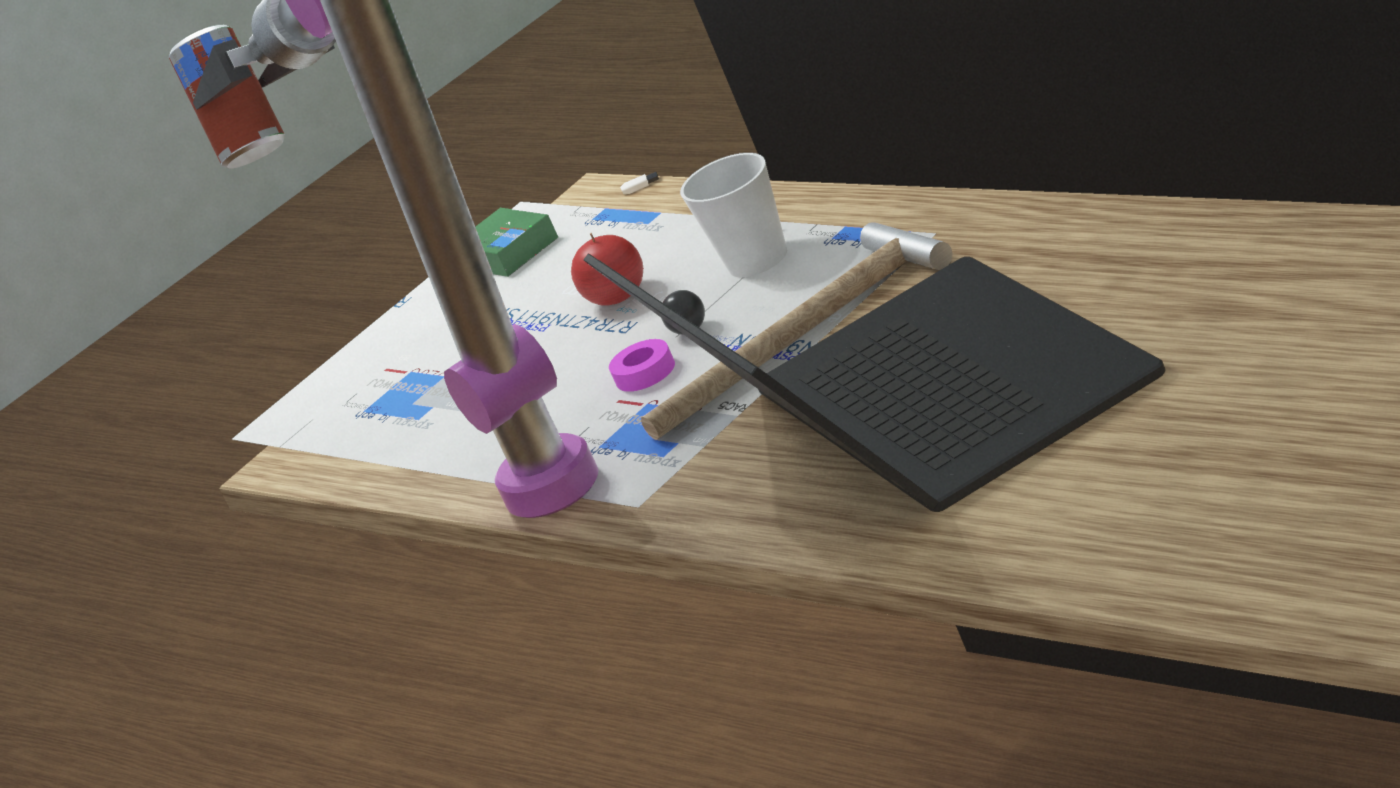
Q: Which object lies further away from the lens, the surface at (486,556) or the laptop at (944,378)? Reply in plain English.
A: That would be the surface at (486,556).
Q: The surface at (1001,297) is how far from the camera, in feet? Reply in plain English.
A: About 10.1 feet from the camera.
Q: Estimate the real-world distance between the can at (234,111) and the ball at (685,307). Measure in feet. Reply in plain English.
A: roughly 1.5 feet
